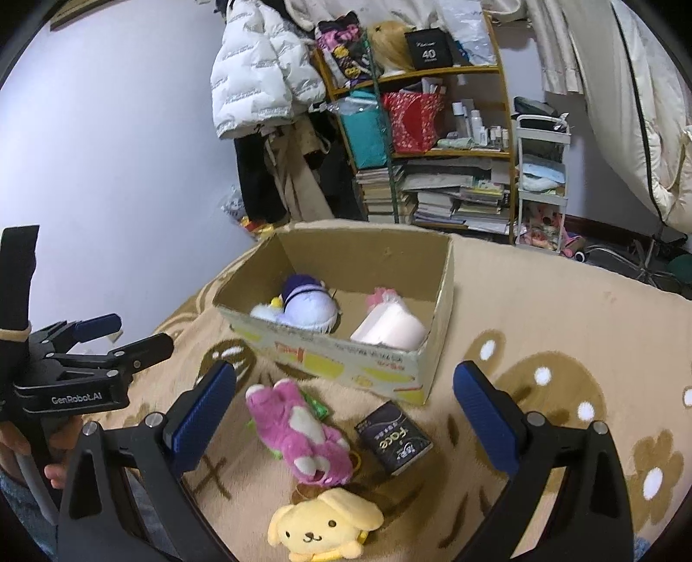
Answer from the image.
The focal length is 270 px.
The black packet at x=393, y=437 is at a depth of 21.2 cm.
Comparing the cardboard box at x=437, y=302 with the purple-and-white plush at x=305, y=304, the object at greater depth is the purple-and-white plush.
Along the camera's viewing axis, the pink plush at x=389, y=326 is 22.0 cm out.
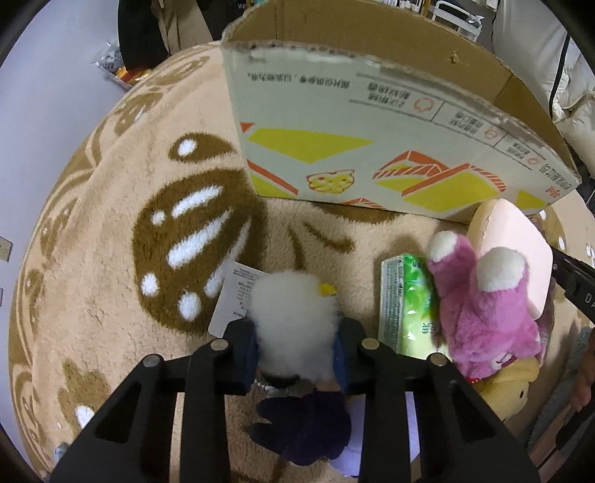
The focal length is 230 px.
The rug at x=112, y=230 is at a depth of 14.9 cm.
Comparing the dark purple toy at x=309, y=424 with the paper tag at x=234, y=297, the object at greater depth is the paper tag.
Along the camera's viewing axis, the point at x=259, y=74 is 6.6 cm out.
